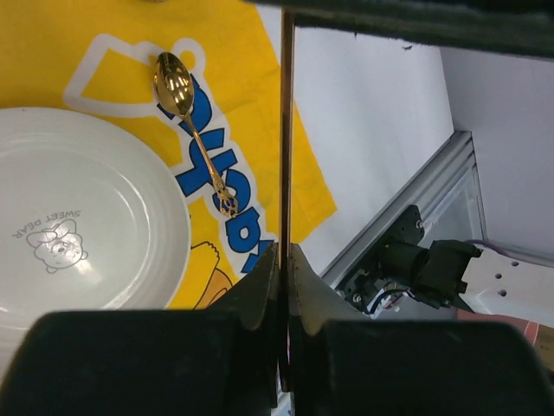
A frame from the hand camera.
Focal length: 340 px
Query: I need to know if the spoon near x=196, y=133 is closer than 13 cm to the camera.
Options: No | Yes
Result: No
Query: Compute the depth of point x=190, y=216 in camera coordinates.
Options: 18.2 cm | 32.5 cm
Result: 32.5 cm
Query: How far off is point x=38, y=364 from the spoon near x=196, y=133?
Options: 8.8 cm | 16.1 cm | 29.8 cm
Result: 29.8 cm
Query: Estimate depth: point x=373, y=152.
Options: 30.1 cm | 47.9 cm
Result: 47.9 cm
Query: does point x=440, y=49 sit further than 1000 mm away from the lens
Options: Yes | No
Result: No
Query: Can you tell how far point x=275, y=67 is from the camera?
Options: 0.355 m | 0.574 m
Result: 0.355 m
